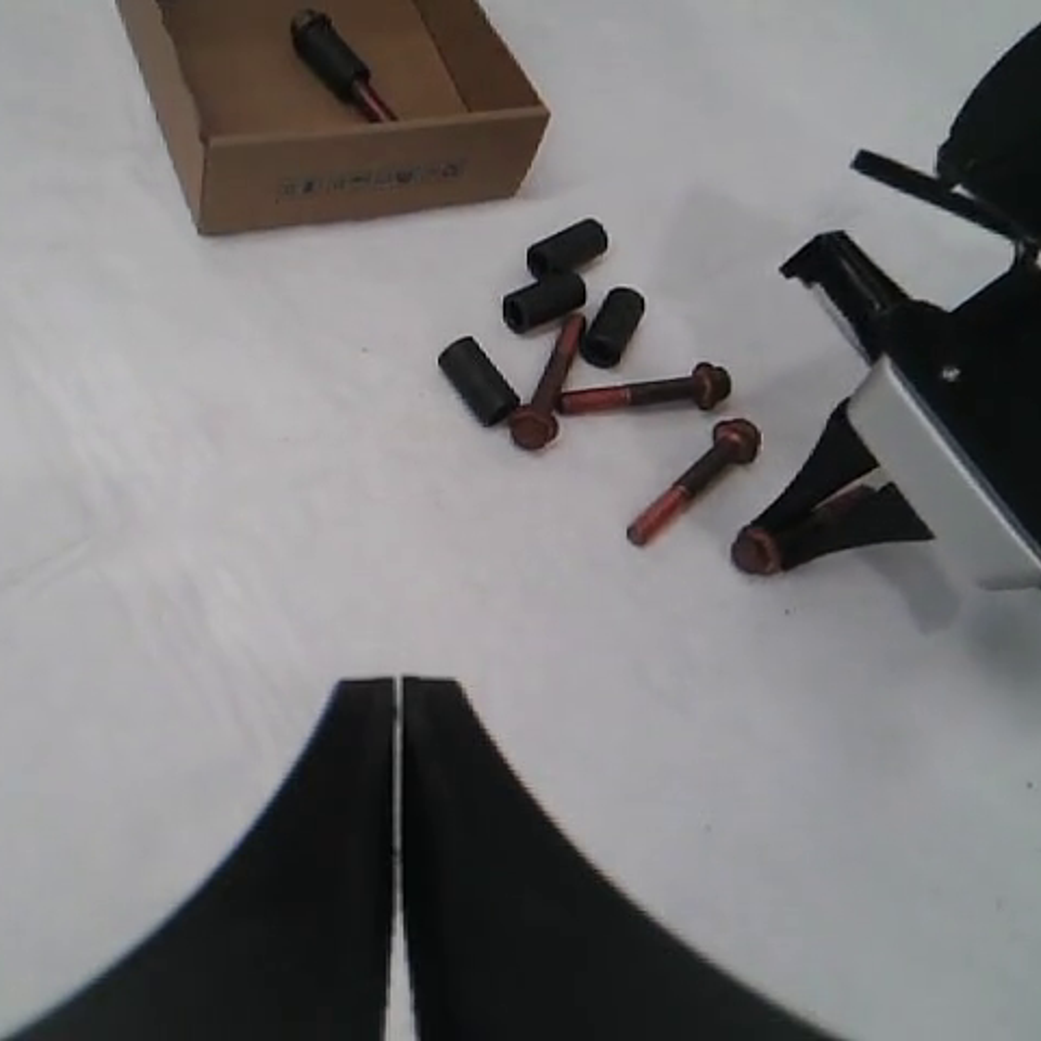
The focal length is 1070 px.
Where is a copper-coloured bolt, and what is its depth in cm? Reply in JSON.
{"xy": [736, 434], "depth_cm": 42.7}
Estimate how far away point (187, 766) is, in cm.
33.7
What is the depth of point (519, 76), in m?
0.455
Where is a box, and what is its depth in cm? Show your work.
Location: (272, 152)
Endpoints: (159, 117), (547, 117)
Span in pixels = 547 - 159 = 388 px
True span ≈ 15.9 cm
Depth = focal length × true span / span in pixels = 1070 × 15.9 / 388 = 43.8 cm
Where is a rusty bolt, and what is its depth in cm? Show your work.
Location: (705, 389)
Endpoints: (570, 391), (728, 385)
Span in pixels = √((728 - 570)² + (391 - 385)²) = 158 px
True span ≈ 6.6 cm
Depth = focal length × true span / span in pixels = 1070 × 6.6 / 158 = 44.7 cm
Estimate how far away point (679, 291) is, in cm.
47.6
